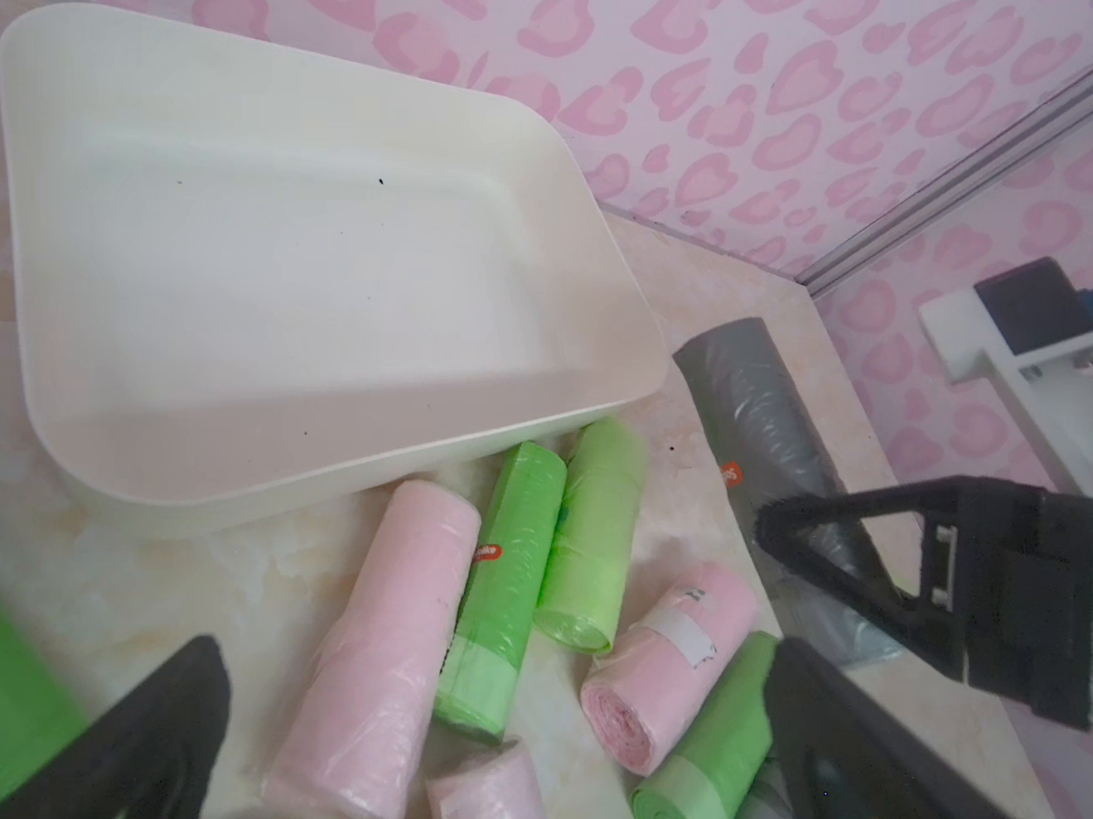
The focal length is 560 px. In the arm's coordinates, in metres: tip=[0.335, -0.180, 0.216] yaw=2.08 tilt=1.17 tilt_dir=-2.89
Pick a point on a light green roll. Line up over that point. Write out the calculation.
Light green roll: pixel (587, 568)
Where the gripper would land: (250, 739)
Error right in the image ≈ 0.155 m
Error up in the image ≈ 0.077 m
Image right, in the arm's axes = (cos(yaw), sin(yaw)) = (cos(2.08), sin(2.08)) = (-0.487, 0.873)
Image up, in the arm's axes = (-sin(yaw), cos(yaw)) = (-0.873, -0.487)
Move = error right · image right + error up · image up = 0.155 · (-0.487, 0.873) + 0.077 · (-0.873, -0.487) = (-0.143, 0.098) m
Target = tip + move = (0.335, -0.180) + (-0.143, 0.098) = (0.192, -0.082) m
Distance to move = √((-0.143)² + 0.098²) = 0.173 m
Lined up before moving (within 0.02 m)? 0.173 ≥ 0.02, so no
